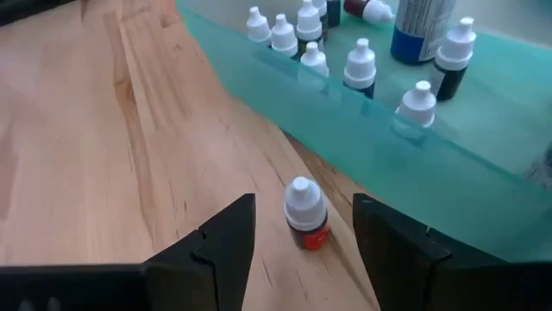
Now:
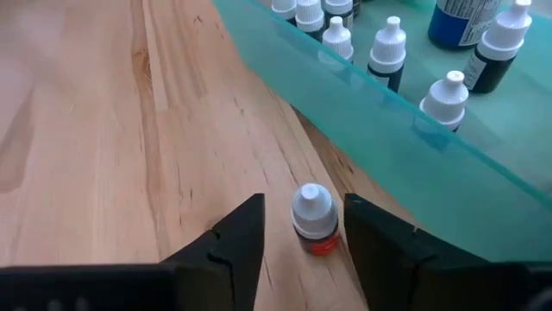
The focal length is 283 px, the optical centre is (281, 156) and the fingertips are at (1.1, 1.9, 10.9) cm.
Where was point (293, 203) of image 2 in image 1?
[285, 198]
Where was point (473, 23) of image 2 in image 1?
[428, 41]
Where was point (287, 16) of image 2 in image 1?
[264, 43]
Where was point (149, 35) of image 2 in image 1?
[130, 65]
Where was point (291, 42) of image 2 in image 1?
[271, 66]
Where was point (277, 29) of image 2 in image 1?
[256, 55]
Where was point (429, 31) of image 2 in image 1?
[391, 50]
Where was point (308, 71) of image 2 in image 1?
[289, 90]
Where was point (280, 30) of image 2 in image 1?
[260, 56]
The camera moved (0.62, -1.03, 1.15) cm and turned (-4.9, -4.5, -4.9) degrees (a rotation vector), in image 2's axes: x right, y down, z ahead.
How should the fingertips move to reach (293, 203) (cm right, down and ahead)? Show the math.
Match in image 1: (285, 198)
Lens distortion: small
Corrected for the turn = (285, 198) rotated by (4.9, 4.5, 4.9) degrees = (305, 175)
Parallax in y = 175 - 203 = -28 px
Pixels from centre = 175 - 156 = 19 px
Depth = (focal length × move down - pixels from centre × move ahead) / parallax = (283 × (-1.03) - 19 × 1.15) / (-28) = (-291.49 - 21.85) / (-28) = -313.34 / (-28) = 11.2 cm
Right of the camera = (x - centre x) × depth / focal length = (293 - 281) × 11.2 / 283 = 0.5 cm
Down from the camera = (y - centre y) × depth / focal length = (203 - 156) × 11.2 / 283 = 1.9 cm
From the fingertips = (right, down, depth) - fingertips = (0.5, 1.9, 11.2) - (1.1, 1.9, 10.9) = (-0.6, 0.0, 0.3) cm
Would closing now pinch that exact spot? yes
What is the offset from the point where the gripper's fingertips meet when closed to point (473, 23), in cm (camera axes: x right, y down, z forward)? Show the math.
Match in image 1: (428, 41)
Lens distortion: small
Corrected for the turn = (428, 41) rotated by (4.9, 4.5, 4.9) degrees = (475, 21)
Parallax in x = 475 - 473 = 2 px, too small to triangulate
Estimated depth ≈ 15.8 cm
Right of the camera ≈ 10.9 cm
Down from the camera ≈ -7.5 cm
From the fingertips = (right, down, depth) - fingertips = (10.9, -7.5, 15.8) - (1.1, 1.9, 10.9) = (9.8, -9.4, 4.9) cm
Would closing now pinch that exact spot? no
